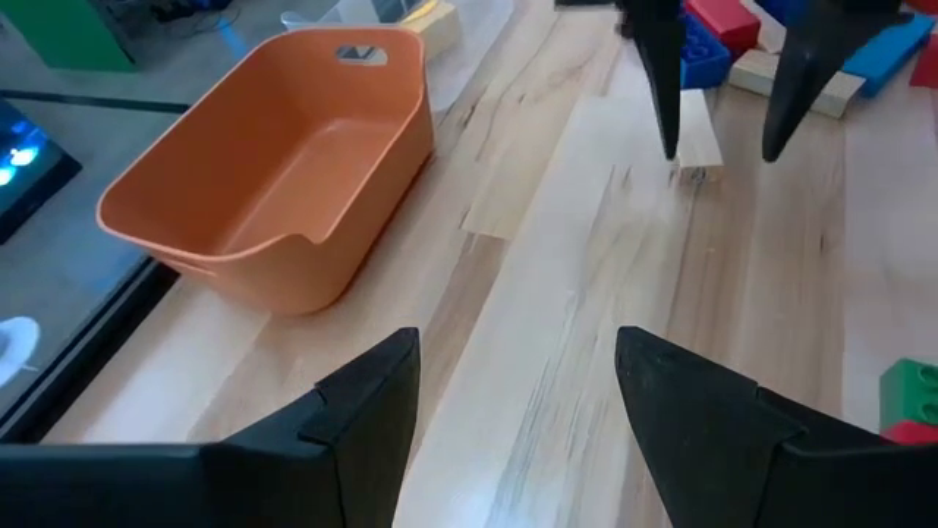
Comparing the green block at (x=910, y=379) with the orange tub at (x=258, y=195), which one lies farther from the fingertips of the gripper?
the orange tub

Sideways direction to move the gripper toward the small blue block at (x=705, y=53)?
right

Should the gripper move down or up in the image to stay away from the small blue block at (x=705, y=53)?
down

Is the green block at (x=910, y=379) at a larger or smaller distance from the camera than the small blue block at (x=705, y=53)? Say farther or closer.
closer

